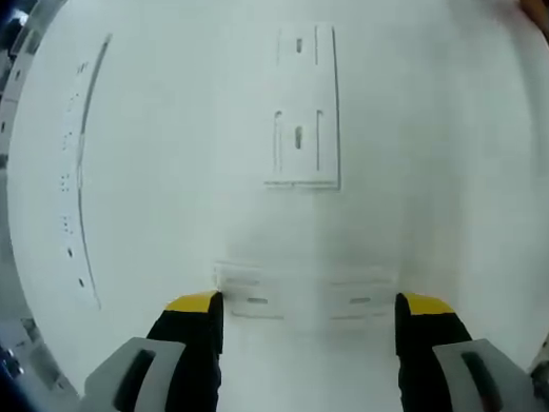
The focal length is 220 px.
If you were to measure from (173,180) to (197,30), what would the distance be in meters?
0.12

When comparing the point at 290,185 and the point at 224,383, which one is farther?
the point at 224,383

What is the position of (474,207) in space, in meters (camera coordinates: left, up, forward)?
(-0.136, -0.001, 0.108)

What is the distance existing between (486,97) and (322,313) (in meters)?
0.20

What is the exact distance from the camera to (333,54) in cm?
11.5

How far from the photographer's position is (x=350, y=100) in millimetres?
118

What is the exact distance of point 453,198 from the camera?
0.363 ft

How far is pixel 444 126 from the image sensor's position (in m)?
0.11

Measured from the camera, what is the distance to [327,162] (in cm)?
12.2

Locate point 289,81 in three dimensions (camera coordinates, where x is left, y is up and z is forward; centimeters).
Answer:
(-0.7, 7.6, 12.2)

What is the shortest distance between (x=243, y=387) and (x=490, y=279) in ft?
0.75

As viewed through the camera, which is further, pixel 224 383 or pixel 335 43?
pixel 224 383

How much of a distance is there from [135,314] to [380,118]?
0.817 ft

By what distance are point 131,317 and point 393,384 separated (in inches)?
9.60

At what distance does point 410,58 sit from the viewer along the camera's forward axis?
0.11m

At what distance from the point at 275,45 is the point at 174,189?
0.12m

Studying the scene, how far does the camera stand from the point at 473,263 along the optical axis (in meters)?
0.11

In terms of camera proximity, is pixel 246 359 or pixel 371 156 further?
pixel 246 359

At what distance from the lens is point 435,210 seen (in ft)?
0.37

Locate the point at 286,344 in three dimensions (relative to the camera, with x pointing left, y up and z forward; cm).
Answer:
(-0.5, -9.7, 13.7)

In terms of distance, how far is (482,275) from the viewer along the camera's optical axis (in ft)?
0.36
